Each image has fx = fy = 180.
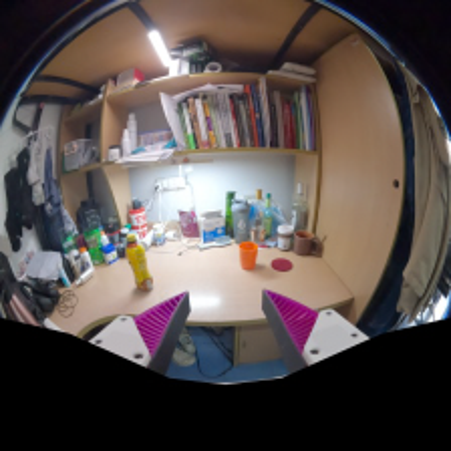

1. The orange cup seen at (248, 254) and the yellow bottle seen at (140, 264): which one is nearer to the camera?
the yellow bottle
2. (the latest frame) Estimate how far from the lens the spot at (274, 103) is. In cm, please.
approx. 62.8 centimeters
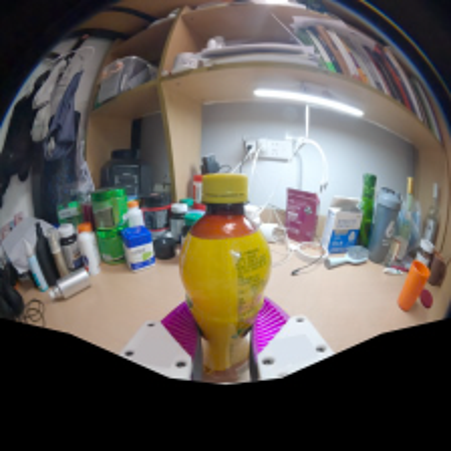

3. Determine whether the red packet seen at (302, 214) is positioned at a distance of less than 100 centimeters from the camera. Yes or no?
yes
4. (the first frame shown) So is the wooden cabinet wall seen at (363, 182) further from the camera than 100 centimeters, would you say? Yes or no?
no
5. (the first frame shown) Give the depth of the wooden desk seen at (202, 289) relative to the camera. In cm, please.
approx. 58.7 centimeters
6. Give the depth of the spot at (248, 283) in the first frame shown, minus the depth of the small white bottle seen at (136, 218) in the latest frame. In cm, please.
19.9 centimeters
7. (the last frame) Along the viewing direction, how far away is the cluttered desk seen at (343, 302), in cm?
approx. 25.7 centimeters
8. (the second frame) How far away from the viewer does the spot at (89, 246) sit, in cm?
approx. 29.3 centimeters
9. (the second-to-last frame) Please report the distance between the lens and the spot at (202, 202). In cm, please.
approx. 111.3 centimeters
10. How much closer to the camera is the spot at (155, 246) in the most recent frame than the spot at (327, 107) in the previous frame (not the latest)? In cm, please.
13.4 centimeters
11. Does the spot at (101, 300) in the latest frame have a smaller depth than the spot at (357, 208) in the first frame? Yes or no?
yes
